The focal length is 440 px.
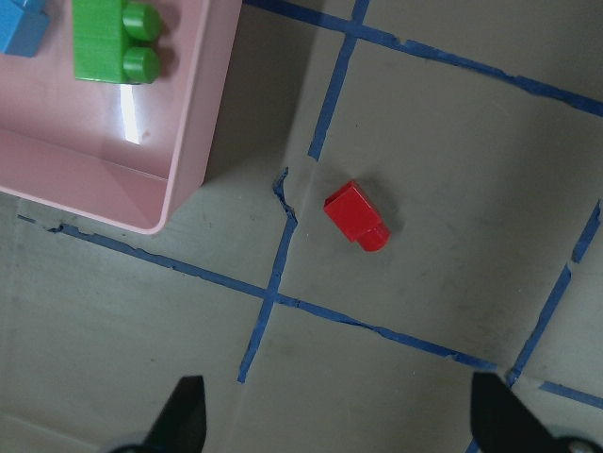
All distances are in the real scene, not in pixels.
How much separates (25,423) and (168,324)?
22.4 centimetres

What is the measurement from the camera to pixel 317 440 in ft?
1.480

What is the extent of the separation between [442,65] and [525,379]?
0.294 m

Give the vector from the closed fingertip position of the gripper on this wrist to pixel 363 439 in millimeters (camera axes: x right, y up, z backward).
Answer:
(49, -158, -285)

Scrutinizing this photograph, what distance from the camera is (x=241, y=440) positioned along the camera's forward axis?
1.512 feet

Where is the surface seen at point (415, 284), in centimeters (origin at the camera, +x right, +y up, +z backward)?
(10.1, -5.2, -39.3)

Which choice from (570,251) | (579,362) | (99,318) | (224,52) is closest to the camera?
(224,52)

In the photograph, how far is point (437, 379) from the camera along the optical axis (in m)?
0.417

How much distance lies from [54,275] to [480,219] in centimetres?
40.2

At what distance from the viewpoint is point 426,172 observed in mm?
365

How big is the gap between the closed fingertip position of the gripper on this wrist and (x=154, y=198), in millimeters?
236

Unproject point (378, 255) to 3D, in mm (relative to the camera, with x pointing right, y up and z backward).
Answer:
(66, -25, -389)

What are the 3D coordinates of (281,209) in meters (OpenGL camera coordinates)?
(-0.020, 0.015, -0.386)

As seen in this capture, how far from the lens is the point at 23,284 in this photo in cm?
43.6

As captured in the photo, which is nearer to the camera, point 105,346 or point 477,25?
point 477,25

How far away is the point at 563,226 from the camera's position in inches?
14.39

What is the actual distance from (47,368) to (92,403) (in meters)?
0.060

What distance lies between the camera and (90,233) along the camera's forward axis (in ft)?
1.353

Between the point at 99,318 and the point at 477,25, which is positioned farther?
the point at 99,318

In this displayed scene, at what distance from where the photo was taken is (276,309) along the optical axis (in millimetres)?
414

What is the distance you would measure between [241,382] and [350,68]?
0.314 m

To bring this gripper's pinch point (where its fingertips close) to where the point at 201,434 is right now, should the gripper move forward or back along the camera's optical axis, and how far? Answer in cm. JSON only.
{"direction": "back", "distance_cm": 2.0}

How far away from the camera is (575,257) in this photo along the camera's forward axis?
0.372 m

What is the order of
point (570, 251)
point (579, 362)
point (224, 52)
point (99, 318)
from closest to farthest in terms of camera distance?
point (224, 52)
point (570, 251)
point (579, 362)
point (99, 318)

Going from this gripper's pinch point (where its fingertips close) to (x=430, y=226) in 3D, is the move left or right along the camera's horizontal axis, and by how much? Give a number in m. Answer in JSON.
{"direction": "right", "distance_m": 0.097}

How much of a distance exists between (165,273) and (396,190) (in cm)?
22.7

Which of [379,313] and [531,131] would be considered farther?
[379,313]
